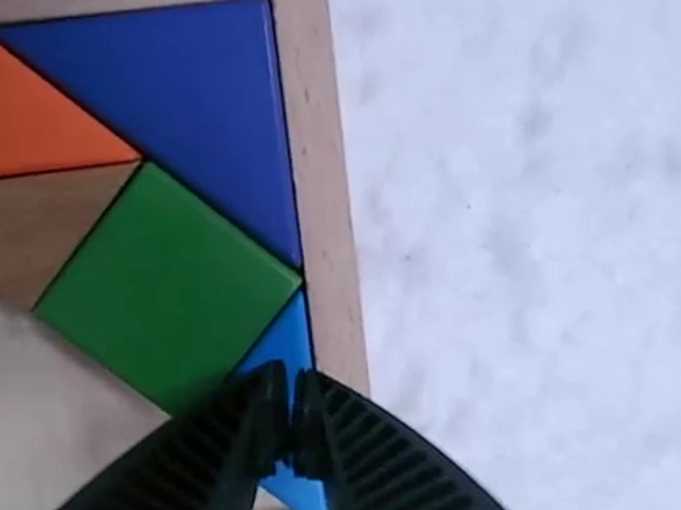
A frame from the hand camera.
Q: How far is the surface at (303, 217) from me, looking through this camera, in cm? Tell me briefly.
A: 13.3cm.
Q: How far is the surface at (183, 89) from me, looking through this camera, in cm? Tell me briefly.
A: 12.7cm.
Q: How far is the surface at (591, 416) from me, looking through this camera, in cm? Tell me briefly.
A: 14.8cm.
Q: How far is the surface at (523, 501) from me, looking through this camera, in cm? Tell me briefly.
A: 14.8cm.
